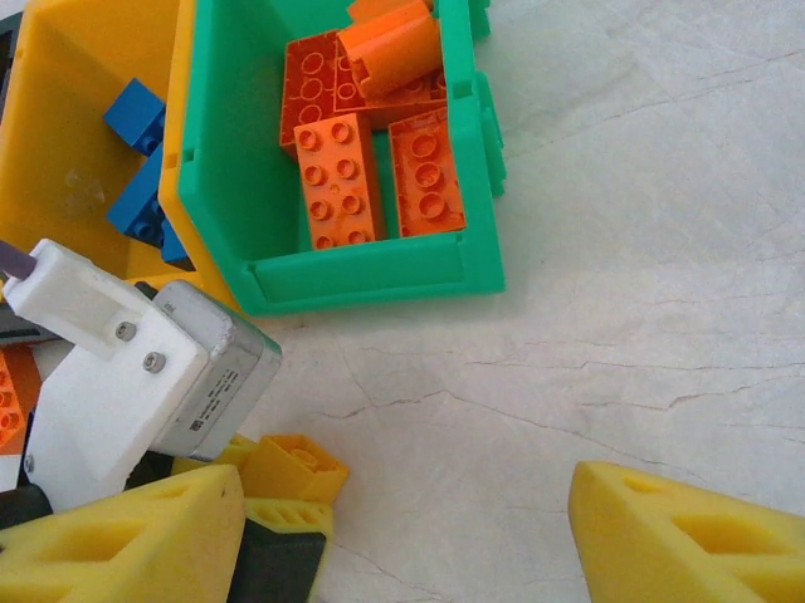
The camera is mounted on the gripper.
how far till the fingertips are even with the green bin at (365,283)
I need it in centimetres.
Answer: 12.2 cm
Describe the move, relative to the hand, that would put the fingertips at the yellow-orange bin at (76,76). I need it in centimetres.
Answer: 18.7 cm left, 6.6 cm up and 24.1 cm forward
